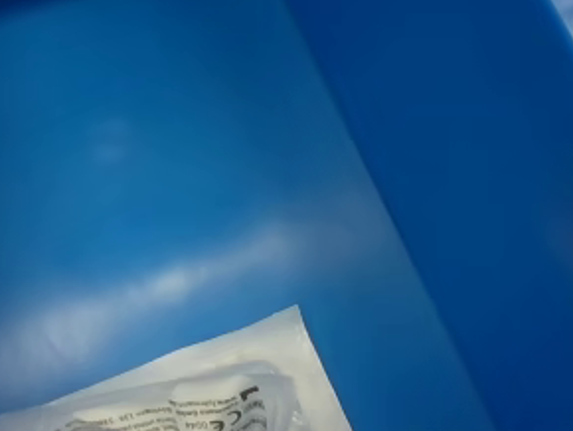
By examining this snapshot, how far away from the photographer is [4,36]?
1.122 feet

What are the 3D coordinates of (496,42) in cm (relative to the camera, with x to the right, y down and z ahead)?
(4.3, -3.6, 25.8)

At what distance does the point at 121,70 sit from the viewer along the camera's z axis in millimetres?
344

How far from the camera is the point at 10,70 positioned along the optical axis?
338 mm

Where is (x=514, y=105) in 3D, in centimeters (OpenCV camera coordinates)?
(4.7, -2.3, 25.9)

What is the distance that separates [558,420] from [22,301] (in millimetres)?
133

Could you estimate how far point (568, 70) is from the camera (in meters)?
0.24

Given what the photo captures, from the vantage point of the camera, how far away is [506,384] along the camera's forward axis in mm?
305

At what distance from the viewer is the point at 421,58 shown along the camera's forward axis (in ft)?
0.95

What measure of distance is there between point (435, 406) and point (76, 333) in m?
0.09

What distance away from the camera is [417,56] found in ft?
0.96

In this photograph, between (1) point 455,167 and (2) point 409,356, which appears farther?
(2) point 409,356

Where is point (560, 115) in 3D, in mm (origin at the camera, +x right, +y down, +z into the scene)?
(53, -20, 246)

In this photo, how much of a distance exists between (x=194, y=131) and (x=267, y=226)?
0.113 ft

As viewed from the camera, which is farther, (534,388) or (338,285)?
(338,285)

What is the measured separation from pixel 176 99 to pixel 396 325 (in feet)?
0.28

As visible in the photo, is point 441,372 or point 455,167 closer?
point 455,167

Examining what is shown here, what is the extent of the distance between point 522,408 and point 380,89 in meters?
0.09

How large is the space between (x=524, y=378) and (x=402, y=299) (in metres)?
0.04

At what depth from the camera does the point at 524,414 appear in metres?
0.30

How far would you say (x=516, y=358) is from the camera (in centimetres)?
29.6
